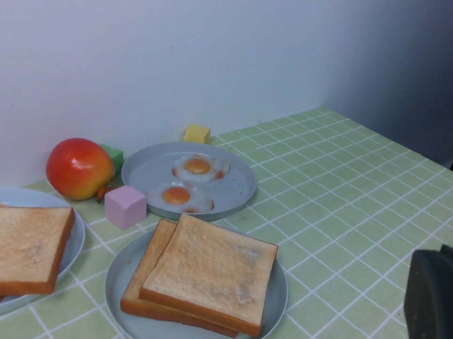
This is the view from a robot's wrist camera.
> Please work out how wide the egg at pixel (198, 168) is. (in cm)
Somewhere near 8.7 centimetres.
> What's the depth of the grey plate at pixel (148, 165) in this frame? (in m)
I'd estimate 0.678 metres.
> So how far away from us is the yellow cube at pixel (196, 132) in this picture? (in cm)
74.0 centimetres from the camera.
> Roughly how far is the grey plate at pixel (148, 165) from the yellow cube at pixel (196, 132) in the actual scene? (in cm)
I get 10.8 centimetres.
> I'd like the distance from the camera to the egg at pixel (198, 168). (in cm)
The depth is 69.3 centimetres.
